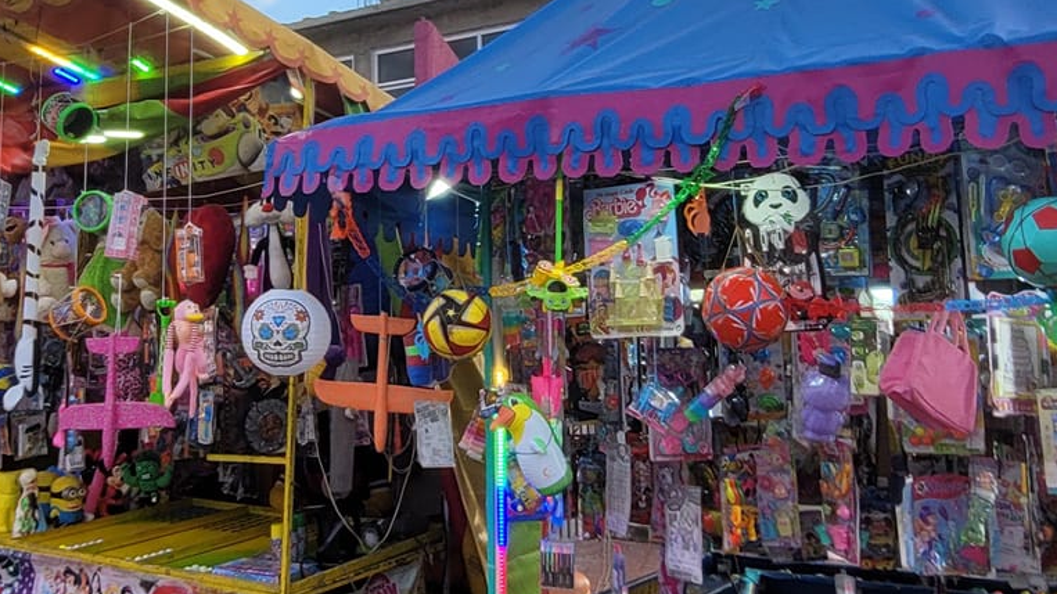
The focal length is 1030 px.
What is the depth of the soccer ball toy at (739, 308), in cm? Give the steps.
Opposite edges: (699, 312), (789, 312)
Real span ≈ 30.3 cm
Apparent span = 789 - 699 = 90 px
Depth = focal length · real span / apparent span = 1030 · 30.3 / 90 = 346.8 cm
